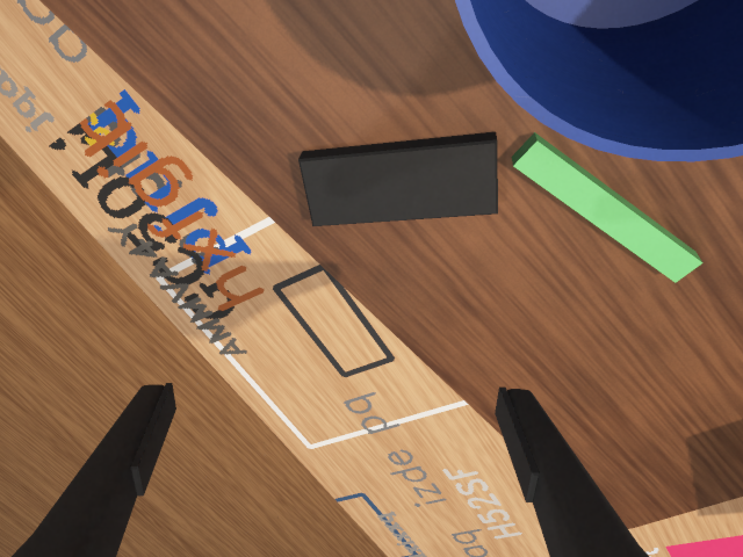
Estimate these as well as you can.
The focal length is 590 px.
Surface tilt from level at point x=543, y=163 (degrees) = 0
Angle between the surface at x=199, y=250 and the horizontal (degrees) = 0
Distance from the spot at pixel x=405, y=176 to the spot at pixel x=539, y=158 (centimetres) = 4.4
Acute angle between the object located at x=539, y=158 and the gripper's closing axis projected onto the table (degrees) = 33
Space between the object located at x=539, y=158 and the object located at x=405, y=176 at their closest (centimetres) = 0.5
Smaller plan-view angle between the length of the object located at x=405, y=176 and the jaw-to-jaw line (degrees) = 10
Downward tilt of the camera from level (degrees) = 54
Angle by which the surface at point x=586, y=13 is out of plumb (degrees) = 90
